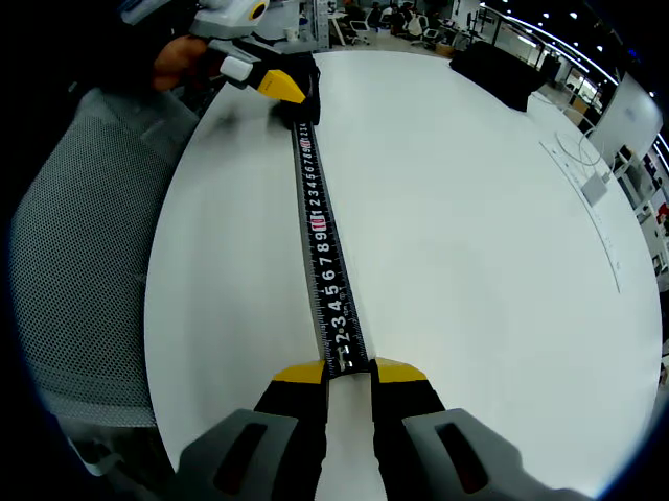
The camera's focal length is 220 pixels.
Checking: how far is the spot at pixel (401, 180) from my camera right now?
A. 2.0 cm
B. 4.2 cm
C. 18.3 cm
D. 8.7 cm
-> C
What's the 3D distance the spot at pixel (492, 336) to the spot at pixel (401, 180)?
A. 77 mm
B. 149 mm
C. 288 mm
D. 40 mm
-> B
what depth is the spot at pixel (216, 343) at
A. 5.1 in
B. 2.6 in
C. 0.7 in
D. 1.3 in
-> A
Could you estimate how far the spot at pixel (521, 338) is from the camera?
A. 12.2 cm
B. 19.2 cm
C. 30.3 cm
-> A
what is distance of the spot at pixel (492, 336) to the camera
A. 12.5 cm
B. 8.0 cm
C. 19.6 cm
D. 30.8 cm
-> A
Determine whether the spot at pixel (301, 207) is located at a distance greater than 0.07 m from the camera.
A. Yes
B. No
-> A
